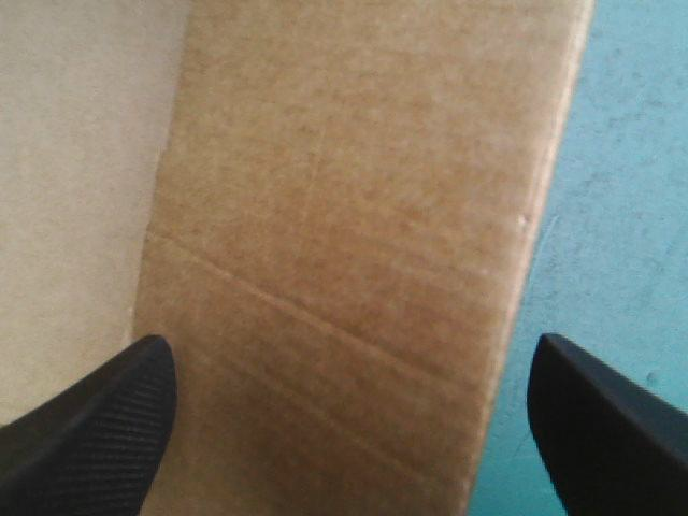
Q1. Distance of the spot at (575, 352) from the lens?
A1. 4.2 in

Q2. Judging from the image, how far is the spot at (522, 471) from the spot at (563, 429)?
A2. 4.4 in

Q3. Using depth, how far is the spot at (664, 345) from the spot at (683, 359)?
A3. 0.3 in

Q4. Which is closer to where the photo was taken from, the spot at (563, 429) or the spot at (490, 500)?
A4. The spot at (563, 429)

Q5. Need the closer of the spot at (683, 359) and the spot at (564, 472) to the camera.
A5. The spot at (564, 472)

